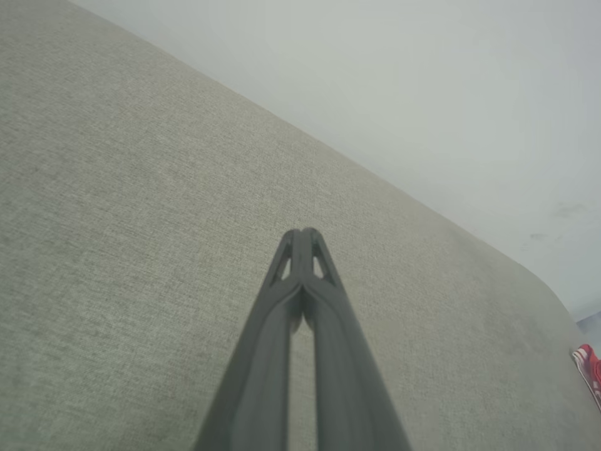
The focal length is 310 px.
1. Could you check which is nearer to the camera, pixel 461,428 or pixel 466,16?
Pixel 461,428.
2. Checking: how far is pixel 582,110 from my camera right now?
About 566 mm.
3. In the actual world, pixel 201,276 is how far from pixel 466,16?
About 595 mm.
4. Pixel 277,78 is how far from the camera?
About 586 mm.
